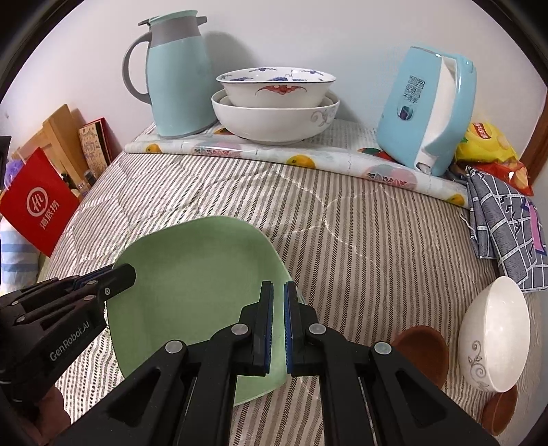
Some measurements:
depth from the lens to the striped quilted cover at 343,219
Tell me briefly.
Depth: 9.0 inches.
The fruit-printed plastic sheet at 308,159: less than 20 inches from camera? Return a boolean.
true
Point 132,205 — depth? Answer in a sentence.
It's about 9.5 inches away.
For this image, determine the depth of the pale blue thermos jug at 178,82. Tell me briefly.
9.6 inches, roughly.
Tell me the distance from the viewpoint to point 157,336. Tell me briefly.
5.6 inches from the camera.
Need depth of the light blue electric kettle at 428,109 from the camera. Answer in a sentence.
The camera is 7.6 inches from the light blue electric kettle at 428,109.
